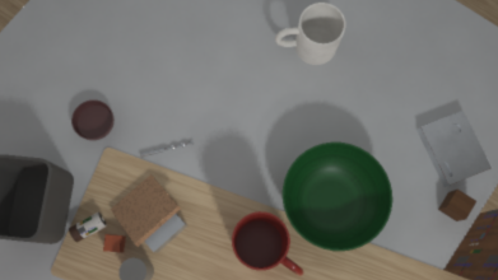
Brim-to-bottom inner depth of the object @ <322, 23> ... 65 millimeters
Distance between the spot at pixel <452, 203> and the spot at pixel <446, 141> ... 102 millimeters
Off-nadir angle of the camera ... 15 deg
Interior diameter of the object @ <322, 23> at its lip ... 67 millimeters
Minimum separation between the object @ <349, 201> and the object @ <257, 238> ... 13 millimeters
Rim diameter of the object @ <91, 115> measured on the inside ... 64 millimeters
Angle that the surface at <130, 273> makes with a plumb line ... 90 deg
